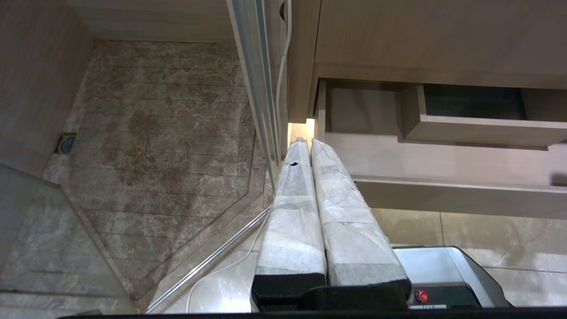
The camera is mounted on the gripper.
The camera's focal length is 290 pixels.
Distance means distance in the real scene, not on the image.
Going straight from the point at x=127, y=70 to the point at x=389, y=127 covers 941 millimeters.
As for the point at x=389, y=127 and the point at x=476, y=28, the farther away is the point at x=389, y=127.
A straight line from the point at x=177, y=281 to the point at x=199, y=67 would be 740 millimeters long.
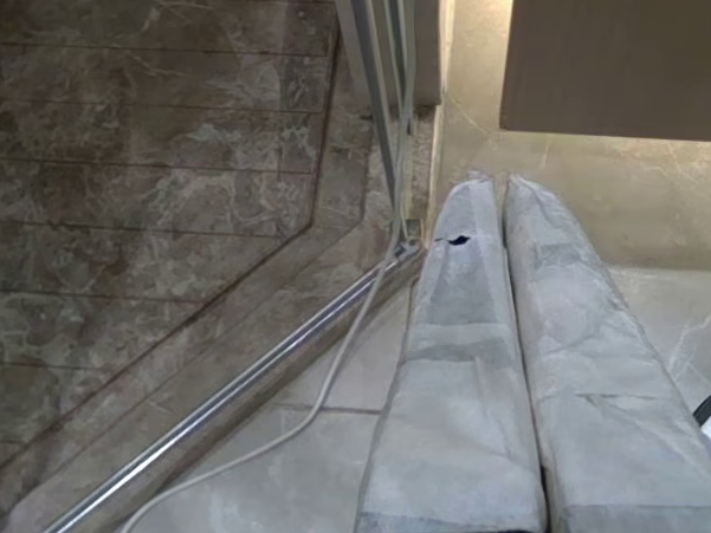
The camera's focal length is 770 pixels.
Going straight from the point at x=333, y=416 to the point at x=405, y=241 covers 173 millimeters.
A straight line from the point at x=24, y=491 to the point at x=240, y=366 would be 205 millimeters long.
